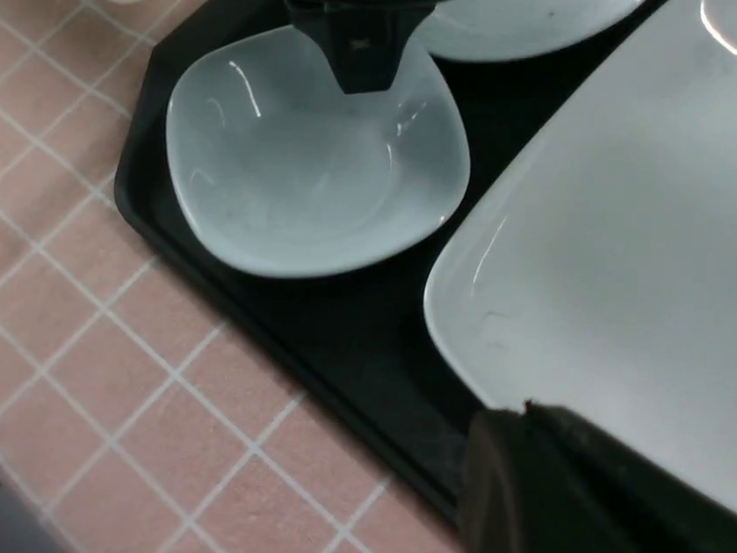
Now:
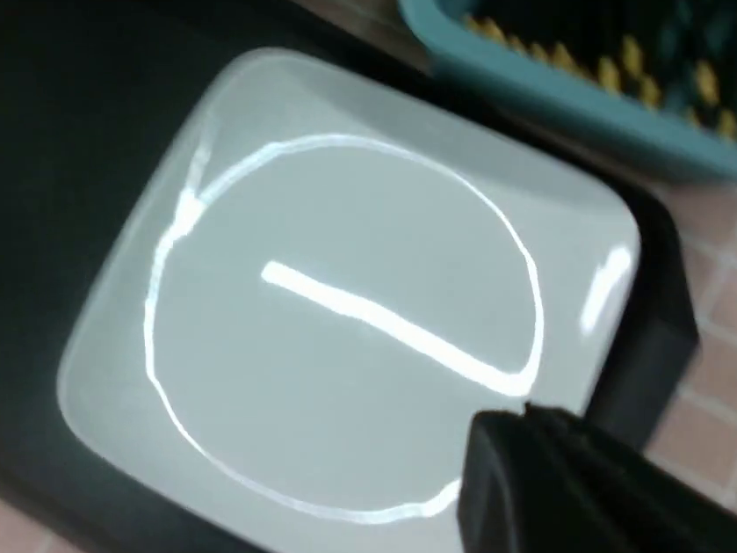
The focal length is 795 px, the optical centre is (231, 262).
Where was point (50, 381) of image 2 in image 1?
[406, 300]
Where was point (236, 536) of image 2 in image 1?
hidden
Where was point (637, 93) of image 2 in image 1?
out of view
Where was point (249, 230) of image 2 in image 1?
[676, 170]
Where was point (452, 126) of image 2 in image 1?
out of view
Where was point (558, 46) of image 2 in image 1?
out of view
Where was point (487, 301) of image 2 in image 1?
out of view
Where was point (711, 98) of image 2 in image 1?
out of view
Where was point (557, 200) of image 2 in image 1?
out of view
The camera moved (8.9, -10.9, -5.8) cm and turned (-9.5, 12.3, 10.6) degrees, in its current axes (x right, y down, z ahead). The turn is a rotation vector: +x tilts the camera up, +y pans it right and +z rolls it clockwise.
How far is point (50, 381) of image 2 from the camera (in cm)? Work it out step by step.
Same point in image 1: (406, 300)
Lens distortion: small
Without the rotation = (406, 300) rotated by (9.5, -12.3, -10.6) degrees = (226, 152)
Shift in y = 152 - 381 = -229 px
Pixels from centre = 152 - 262 = -110 px
Depth = (focal length × move down - pixels from centre × move ahead) / shift = (795 × (-10.9) - (-110) × (-5.8)) / (-229) = (-8665.5 - 638) / (-229) = -9303.5 / (-229) = 40.6 cm
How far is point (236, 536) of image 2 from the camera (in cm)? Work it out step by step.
Same point in image 1: hidden, so can't triangulate
Estimated depth ≈ 39.0 cm
